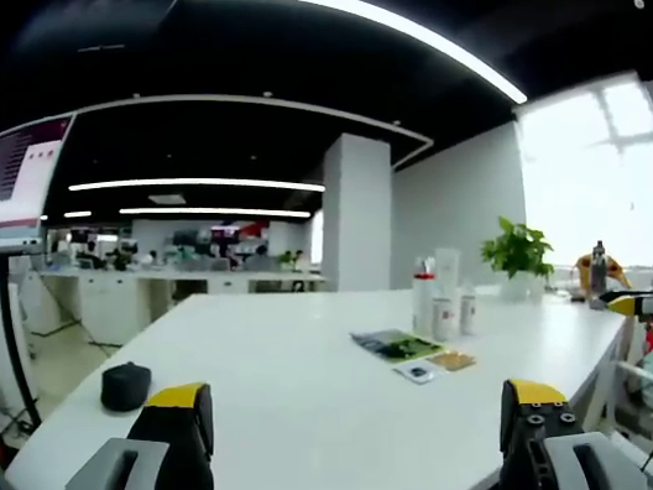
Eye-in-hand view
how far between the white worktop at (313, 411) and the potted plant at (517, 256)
43.1 in.
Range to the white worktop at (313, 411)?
8.8 in.
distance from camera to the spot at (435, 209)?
135.6 in.
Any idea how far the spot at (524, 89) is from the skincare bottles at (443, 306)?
109.1 in.
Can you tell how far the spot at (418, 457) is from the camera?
5.6 in.
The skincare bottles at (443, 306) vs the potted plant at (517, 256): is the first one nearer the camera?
Yes.
